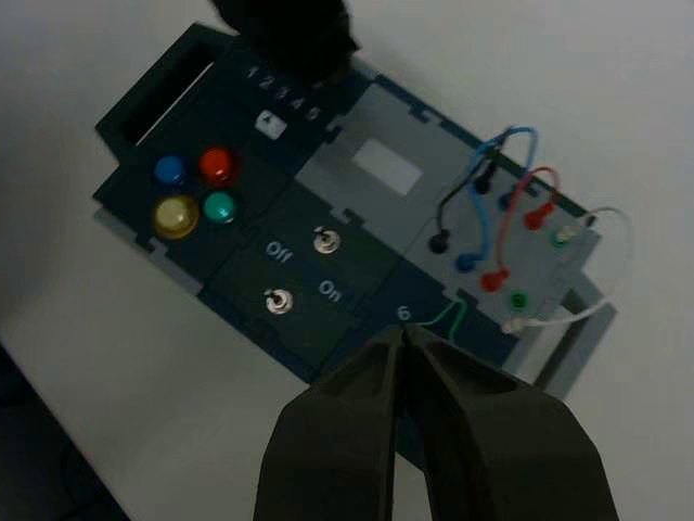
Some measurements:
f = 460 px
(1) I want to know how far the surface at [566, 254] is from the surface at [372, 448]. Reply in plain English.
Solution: 29.6 centimeters or so.
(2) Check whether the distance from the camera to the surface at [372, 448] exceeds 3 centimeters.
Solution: yes
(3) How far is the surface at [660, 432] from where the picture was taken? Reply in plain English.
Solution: The depth is 37.0 centimeters.
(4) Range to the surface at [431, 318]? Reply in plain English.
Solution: About 31.8 centimeters.
